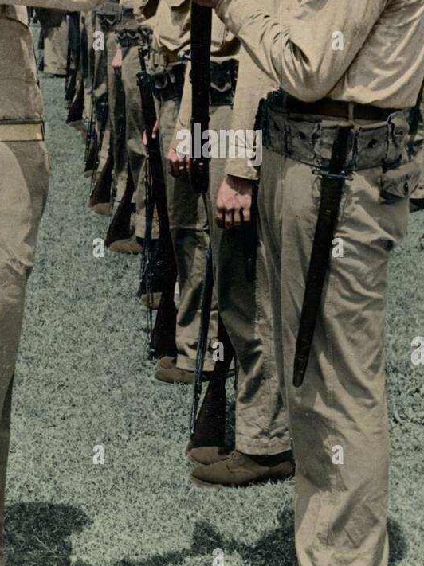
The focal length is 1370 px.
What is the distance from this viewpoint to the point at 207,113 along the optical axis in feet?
16.1

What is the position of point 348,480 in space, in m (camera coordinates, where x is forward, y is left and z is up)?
(4.27, -0.42, -0.61)

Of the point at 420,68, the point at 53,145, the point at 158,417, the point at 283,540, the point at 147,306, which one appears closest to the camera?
the point at 420,68

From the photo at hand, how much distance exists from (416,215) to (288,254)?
6971 mm

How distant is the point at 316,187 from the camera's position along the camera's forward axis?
13.6 feet

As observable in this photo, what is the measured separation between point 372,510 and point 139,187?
5.19 m

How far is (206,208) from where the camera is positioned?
5.93 m

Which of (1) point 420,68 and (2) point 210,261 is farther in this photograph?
(2) point 210,261

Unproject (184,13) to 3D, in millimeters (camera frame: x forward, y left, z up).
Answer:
(6880, 140, 1367)

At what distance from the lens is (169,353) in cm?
711

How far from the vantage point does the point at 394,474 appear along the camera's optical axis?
577cm

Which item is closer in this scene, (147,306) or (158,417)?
(158,417)

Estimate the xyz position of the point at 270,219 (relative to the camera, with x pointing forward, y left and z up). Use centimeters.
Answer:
(437, -19, 20)

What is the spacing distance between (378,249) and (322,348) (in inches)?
13.8

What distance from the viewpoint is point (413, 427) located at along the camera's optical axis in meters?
6.31

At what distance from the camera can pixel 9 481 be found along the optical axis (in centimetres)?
561

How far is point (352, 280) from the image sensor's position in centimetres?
418

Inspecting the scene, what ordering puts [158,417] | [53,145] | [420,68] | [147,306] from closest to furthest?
1. [420,68]
2. [158,417]
3. [147,306]
4. [53,145]

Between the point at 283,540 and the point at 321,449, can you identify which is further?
the point at 283,540

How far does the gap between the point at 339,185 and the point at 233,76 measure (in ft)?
7.07

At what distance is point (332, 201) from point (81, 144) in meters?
10.1

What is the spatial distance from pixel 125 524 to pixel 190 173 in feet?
5.59

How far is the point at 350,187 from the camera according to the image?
4.12 m
